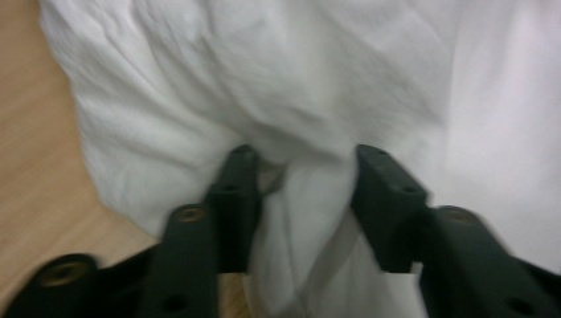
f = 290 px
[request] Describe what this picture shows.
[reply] A blurry close-up shows two dark gripper fingers around a bunched fold of white fabric lying on a light brown, wood-like surface.
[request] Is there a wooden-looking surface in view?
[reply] Yes, on the left side.
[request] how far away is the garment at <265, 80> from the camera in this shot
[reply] The garment at <265, 80> lies at roughly 12.6 centimetres from the camera.
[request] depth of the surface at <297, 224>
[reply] Seen from the camera, the surface at <297, 224> lies at a depth of 9.6 centimetres.
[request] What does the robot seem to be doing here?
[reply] It seems to be gripping or picking up a piece of white fabric, perhaps to move or fold it.
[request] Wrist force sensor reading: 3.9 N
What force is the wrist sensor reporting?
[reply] 3.9 N
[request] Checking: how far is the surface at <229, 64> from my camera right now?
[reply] The z-distance from the camera to the surface at <229, 64> is 12.8 centimetres.
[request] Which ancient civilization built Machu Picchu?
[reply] The Inca
